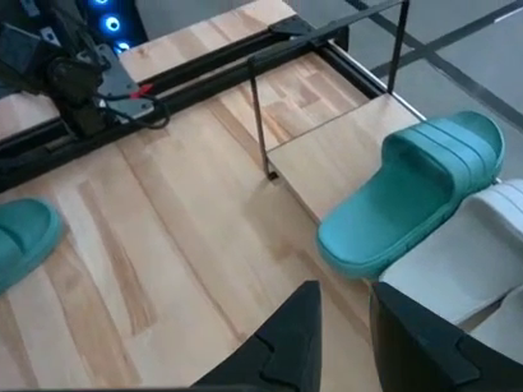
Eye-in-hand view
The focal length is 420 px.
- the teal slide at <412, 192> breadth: 10.3 centimetres
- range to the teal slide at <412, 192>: 45.1 centimetres
